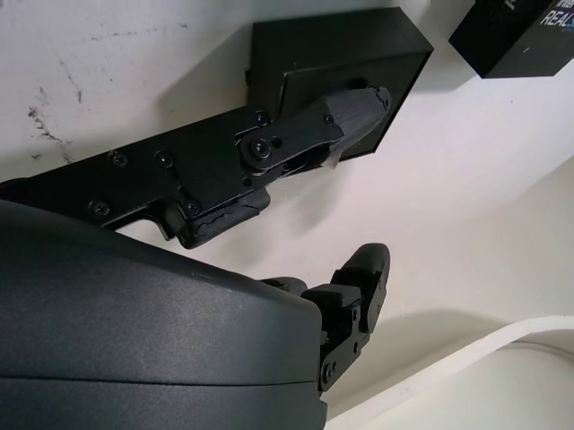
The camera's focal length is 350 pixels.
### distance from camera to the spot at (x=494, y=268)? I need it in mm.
Close to 965 mm.

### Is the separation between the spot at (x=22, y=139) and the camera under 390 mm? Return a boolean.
true

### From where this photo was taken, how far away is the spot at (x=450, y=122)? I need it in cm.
Roughly 35.1 cm from the viewpoint.

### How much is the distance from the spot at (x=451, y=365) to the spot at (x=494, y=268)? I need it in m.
Just about 0.358 m.

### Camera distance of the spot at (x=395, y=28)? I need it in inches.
Maybe 7.1 in.

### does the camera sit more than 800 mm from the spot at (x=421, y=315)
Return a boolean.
true

